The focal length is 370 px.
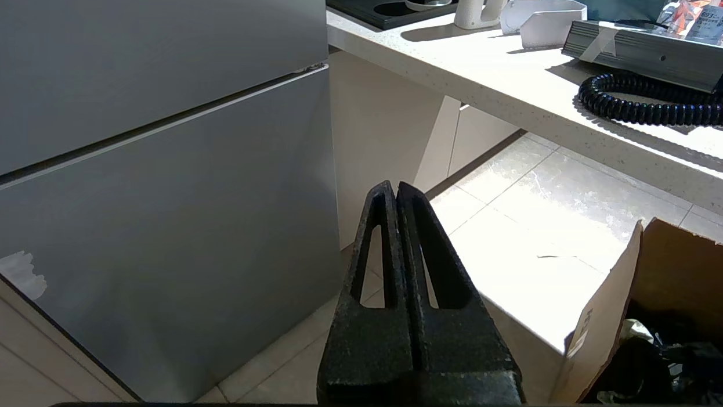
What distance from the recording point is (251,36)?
57.4cm

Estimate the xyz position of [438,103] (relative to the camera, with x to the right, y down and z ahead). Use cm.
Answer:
(23.7, -31.0, 116.0)

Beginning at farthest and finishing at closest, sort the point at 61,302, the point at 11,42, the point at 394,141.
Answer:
the point at 394,141, the point at 61,302, the point at 11,42

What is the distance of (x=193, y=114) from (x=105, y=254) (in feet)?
0.86

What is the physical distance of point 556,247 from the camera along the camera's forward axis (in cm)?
135.9

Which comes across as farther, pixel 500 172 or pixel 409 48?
pixel 500 172

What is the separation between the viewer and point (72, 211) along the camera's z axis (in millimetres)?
523

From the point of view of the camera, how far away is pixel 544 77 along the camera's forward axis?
21.46 inches

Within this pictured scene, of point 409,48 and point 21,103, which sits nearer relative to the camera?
point 21,103

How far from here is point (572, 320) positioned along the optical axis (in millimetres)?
1158

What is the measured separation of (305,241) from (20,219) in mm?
545

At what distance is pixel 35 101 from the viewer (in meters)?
0.44

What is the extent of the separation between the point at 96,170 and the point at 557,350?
1.20 metres

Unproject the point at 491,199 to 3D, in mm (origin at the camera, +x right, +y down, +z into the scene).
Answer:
(532, -18, 1539)

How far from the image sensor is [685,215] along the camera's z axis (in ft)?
4.89

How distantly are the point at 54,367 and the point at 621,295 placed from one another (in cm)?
119.3

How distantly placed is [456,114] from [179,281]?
0.99m

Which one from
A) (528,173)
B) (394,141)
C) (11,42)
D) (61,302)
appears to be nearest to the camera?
(11,42)

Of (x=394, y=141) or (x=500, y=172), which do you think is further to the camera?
(x=500, y=172)

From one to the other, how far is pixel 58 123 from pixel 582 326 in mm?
1243

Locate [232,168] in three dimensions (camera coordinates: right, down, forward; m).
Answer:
(-0.232, -0.063, 0.671)

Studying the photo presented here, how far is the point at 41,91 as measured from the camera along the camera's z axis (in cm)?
43.5

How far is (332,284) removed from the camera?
1137 mm
